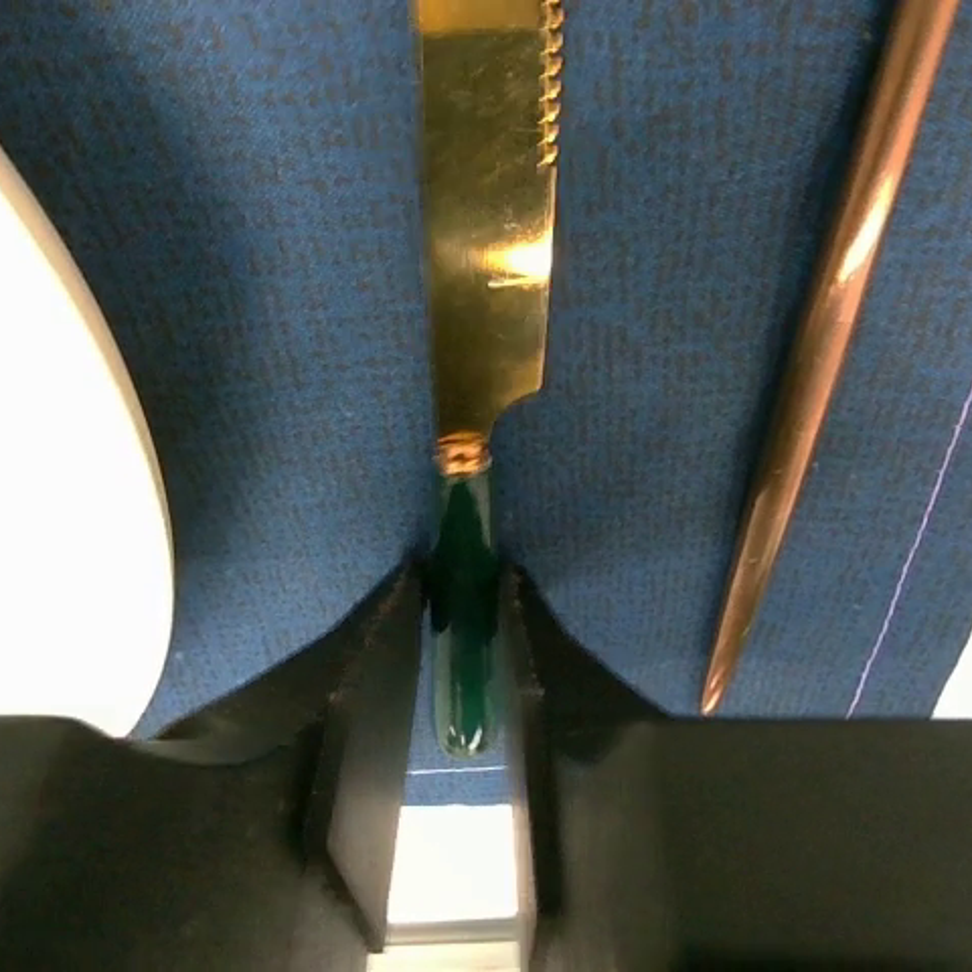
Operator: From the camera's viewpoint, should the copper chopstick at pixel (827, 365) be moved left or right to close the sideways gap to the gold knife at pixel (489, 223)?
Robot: left
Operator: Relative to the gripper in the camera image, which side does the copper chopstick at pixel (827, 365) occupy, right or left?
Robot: right
